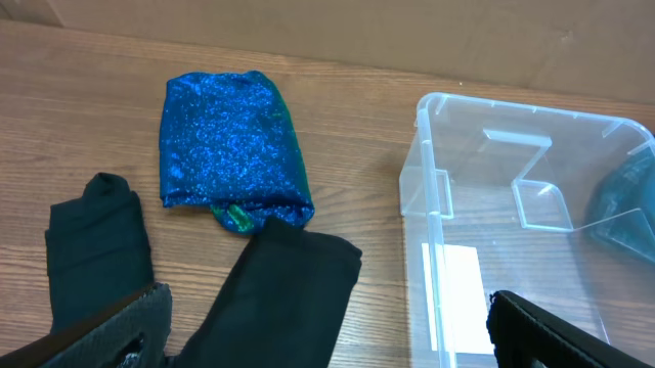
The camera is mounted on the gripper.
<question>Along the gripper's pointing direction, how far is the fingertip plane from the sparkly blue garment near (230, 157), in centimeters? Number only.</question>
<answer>29.2</answer>
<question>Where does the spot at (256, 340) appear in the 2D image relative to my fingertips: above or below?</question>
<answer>below</answer>
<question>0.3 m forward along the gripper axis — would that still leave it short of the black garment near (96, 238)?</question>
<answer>no</answer>
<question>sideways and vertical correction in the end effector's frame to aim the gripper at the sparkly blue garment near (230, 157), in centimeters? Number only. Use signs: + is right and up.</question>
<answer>[-11.5, -7.1]</answer>
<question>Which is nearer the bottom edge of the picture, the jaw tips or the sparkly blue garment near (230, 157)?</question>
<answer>the jaw tips</answer>
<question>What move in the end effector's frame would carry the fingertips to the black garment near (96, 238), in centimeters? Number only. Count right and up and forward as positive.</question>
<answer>[-24.5, -13.2, 21.6]</answer>
